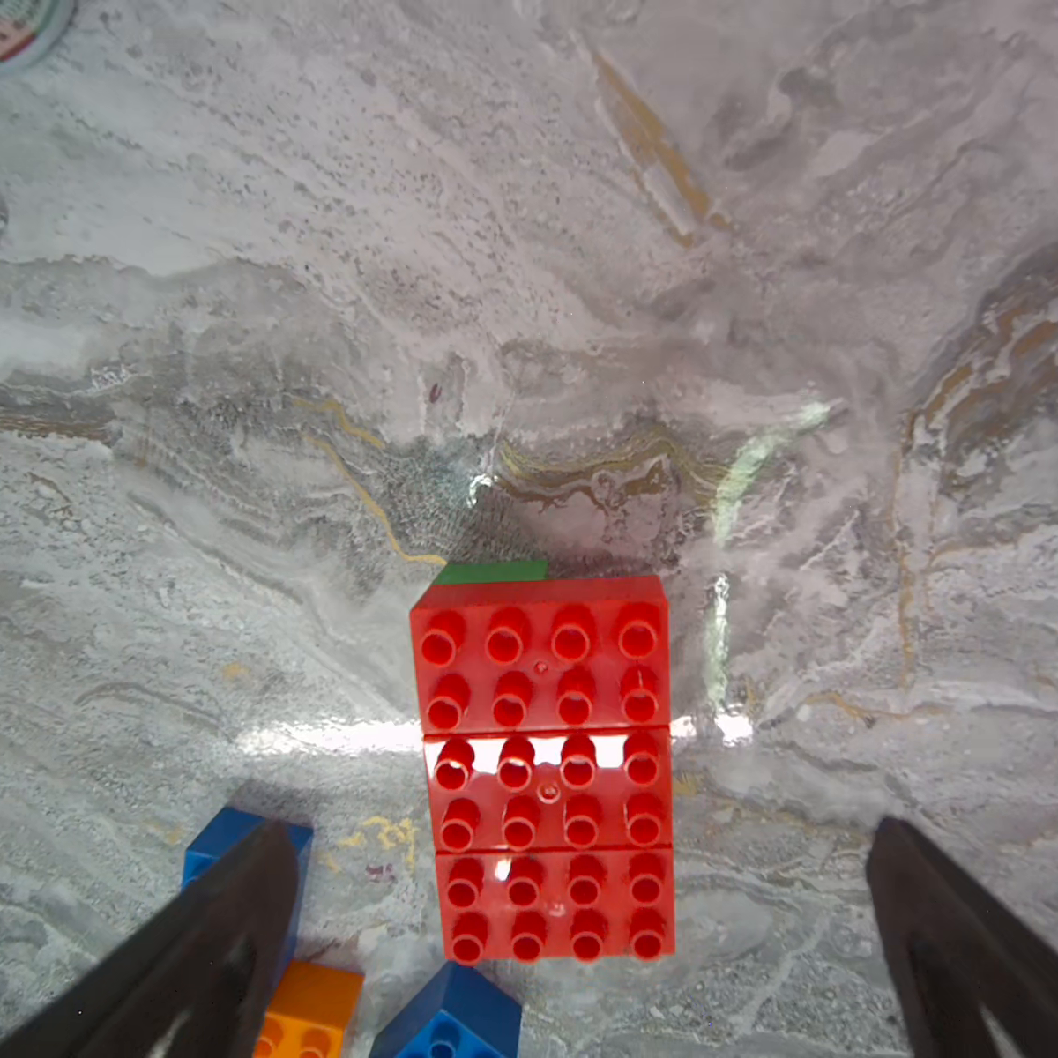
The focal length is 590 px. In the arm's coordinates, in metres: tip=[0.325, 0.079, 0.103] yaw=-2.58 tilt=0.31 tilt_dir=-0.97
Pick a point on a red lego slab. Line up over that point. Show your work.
Red lego slab: at (545, 714)
Going straight down, the gripper lands at: (582, 704)
Gap right in the image ≈ -0.010 m
Gap up in the image ≈ -0.004 m
Image right, in the arm's axes = (cos(yaw), sin(yaw)) = (cos(-2.58), sin(-2.58)) = (-0.846, -0.533)
Image up, in the arm's axes = (-sin(yaw), cos(yaw)) = (0.533, -0.846)
Move = gap right × image right + gap up × image up = -0.010 × (-0.846, -0.533) + (-0.004) × (0.533, -0.846) = (0.006, 0.009) m
New position = tip + move = (0.325, 0.079) + (0.006, 0.009) = (0.331, 0.088) m
Distance to move = √(0.006² + 0.009²) = 0.011 m
Lined up already (within 0.02 m)? 0.011 < 0.02, so yes
